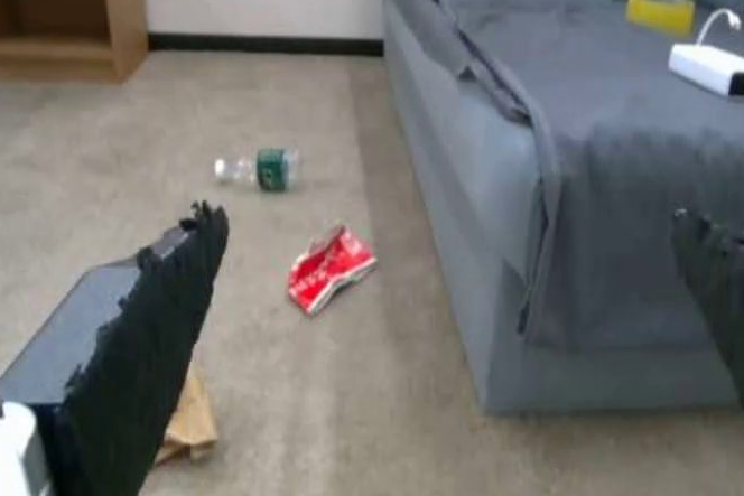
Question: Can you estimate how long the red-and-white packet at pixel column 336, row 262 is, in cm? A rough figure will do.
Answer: 16

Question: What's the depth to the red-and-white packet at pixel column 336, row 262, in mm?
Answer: 927

